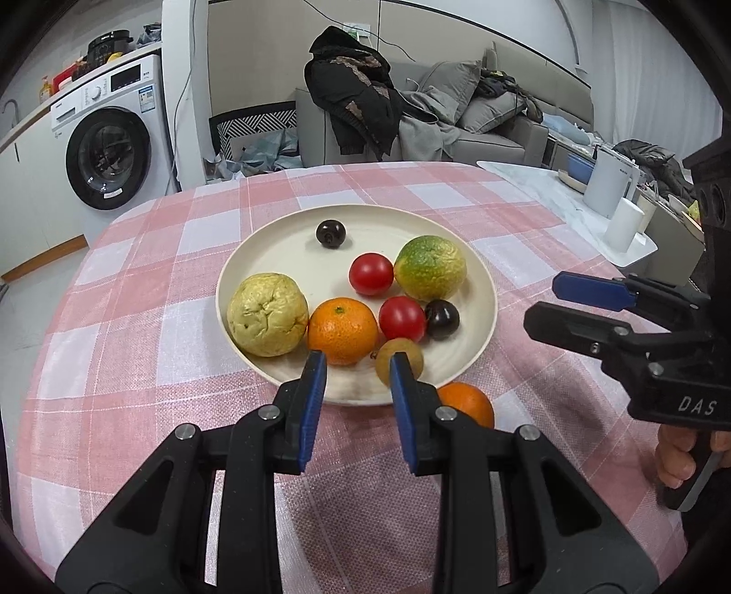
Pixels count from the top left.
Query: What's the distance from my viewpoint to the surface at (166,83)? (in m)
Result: About 0.741 m.
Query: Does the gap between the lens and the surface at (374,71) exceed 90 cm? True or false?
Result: True.
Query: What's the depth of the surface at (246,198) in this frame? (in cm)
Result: About 38.6 cm.
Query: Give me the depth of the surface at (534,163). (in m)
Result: About 1.580 m.
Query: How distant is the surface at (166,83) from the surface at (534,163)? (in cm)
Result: About 223.8 cm.
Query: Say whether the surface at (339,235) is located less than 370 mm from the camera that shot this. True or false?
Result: True.
